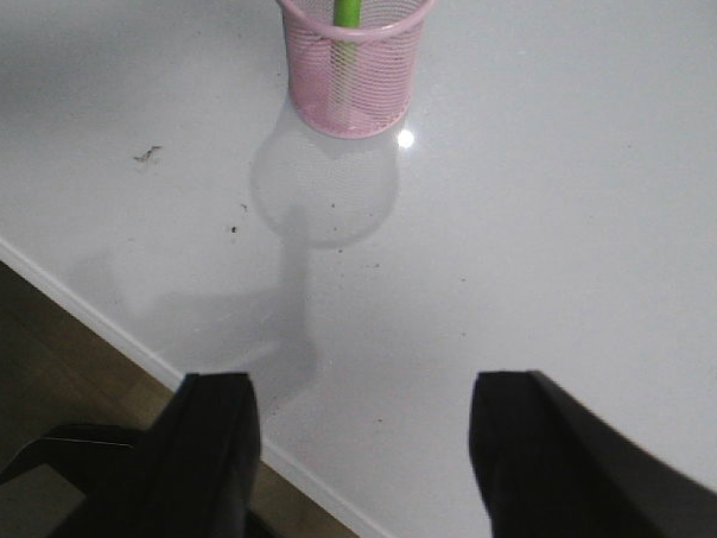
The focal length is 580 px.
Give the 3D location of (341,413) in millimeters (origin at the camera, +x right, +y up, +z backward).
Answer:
(-9, -78, -318)

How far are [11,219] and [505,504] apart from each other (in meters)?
0.347

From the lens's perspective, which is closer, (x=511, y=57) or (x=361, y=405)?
(x=361, y=405)

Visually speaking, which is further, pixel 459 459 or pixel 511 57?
pixel 511 57

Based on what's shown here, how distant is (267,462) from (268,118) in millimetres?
212

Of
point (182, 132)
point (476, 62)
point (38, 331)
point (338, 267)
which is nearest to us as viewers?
point (338, 267)

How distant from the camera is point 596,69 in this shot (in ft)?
1.333

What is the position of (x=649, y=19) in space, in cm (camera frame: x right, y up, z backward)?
(20.9, 17.9, -42.4)

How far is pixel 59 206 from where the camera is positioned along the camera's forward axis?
0.351m

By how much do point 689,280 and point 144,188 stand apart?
0.334 metres

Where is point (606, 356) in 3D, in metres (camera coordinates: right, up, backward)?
(0.140, -0.050, -0.337)

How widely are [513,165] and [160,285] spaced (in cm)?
23.0

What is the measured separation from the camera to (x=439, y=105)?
0.390m

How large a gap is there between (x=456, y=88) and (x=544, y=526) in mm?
353

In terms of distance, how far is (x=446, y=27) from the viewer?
0.412 m

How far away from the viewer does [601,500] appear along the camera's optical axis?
78mm

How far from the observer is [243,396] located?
0.102m

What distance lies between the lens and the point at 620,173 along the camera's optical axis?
0.379m

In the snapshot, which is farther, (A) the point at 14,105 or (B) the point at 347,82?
(A) the point at 14,105

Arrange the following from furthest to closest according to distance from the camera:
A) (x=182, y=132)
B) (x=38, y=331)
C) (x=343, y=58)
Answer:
1. (x=38, y=331)
2. (x=182, y=132)
3. (x=343, y=58)

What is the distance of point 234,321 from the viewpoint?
33.2cm

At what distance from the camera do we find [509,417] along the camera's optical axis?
0.100 metres

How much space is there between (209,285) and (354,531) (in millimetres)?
154
